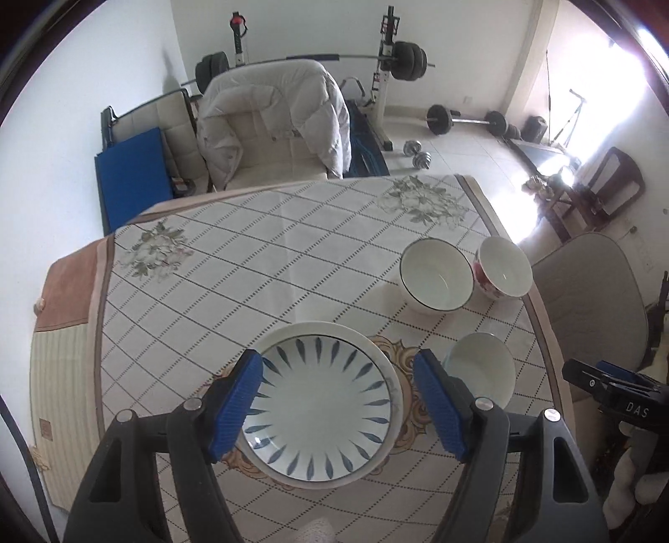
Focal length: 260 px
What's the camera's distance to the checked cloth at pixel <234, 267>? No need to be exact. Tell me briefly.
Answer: Depth: 39 cm.
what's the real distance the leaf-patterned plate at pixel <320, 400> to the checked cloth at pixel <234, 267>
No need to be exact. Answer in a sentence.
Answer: The distance is about 25 cm.
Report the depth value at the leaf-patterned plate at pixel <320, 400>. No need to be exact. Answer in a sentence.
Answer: That's 29 cm.
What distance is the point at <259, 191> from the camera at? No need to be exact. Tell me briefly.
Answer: 47 cm.
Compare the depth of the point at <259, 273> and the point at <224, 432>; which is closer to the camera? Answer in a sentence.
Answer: That would be the point at <224, 432>.
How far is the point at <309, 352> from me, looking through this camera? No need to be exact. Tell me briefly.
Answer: Depth: 31 cm.
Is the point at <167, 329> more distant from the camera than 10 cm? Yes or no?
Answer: yes
